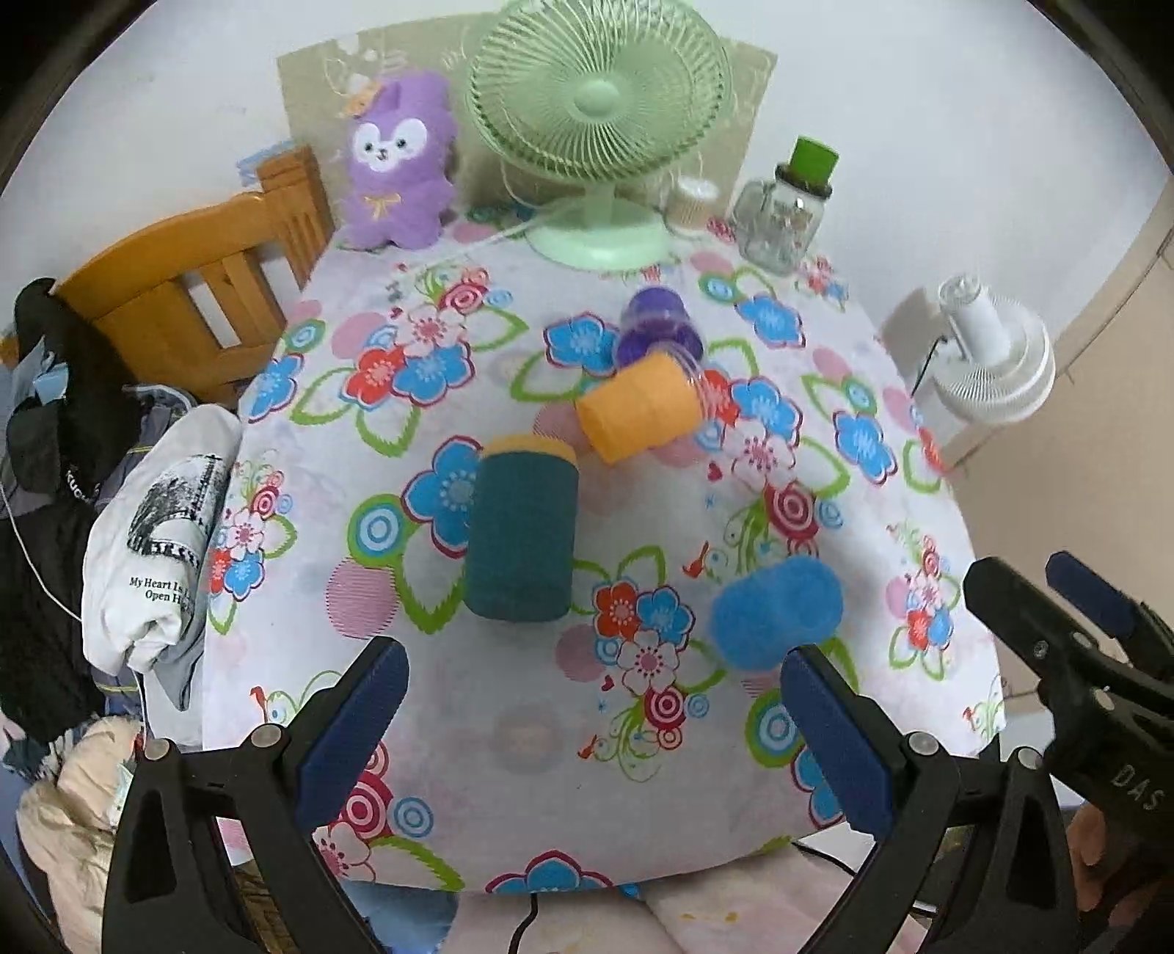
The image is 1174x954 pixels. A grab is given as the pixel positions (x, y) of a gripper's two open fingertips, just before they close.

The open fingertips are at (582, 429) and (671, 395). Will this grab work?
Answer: No

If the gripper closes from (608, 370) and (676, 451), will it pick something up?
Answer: Yes

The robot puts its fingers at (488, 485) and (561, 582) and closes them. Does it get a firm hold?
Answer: No

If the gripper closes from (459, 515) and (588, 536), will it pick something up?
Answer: Yes

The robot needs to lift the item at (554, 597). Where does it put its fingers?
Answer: [[456, 530], [590, 536]]

